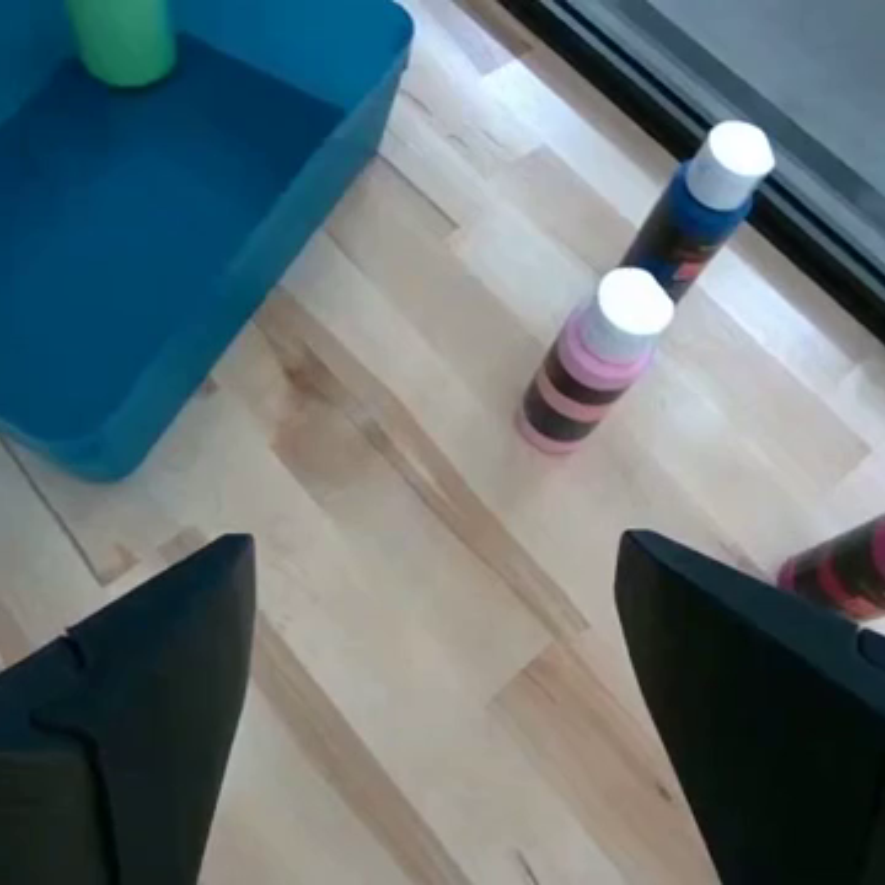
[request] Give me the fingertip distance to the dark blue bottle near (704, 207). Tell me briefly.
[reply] approx 26.6 cm
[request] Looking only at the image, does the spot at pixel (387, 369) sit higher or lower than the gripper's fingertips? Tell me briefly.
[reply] In the image, the spot at pixel (387, 369) appears higher than the gripper's fingertips.
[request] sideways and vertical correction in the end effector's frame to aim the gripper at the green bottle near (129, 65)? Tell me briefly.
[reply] Move 13.8 cm left and 9.0 cm up.
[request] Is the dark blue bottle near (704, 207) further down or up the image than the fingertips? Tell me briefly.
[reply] The dark blue bottle near (704, 207) is further up in the image.
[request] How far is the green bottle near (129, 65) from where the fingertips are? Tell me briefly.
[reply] About 38.3 cm from the green bottle near (129, 65).
